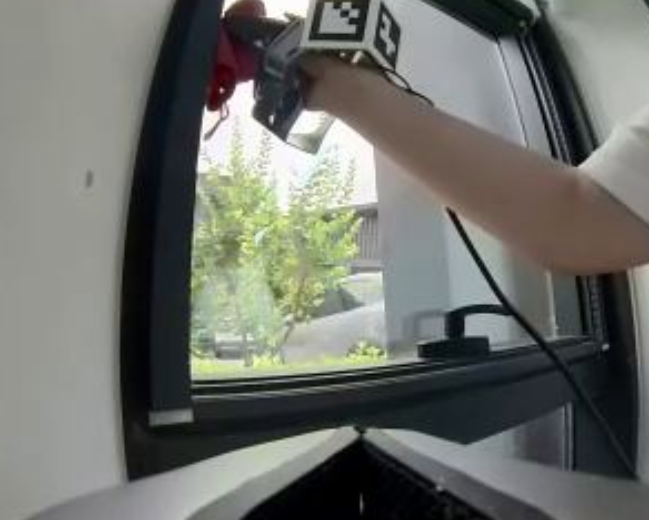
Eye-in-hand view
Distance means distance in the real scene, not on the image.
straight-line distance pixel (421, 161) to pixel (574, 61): 67.7 cm.
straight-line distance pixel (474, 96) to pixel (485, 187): 56.9 cm.
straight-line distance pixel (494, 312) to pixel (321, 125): 34.0 cm.
